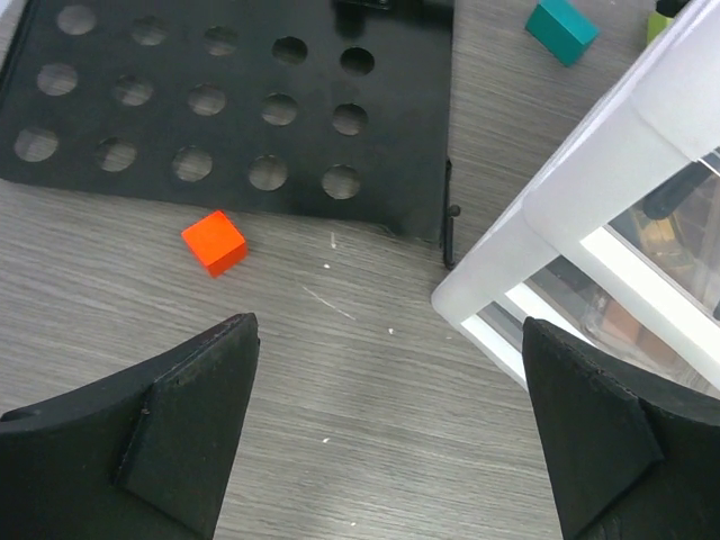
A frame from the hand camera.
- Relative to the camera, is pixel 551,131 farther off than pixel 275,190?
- yes
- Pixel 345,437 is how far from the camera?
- roughly 0.270 metres
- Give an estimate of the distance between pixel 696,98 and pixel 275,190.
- roughly 0.219 metres
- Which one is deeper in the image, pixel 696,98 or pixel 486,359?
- pixel 486,359
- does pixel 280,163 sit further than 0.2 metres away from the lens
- yes
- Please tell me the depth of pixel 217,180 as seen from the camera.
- roughly 0.285 metres
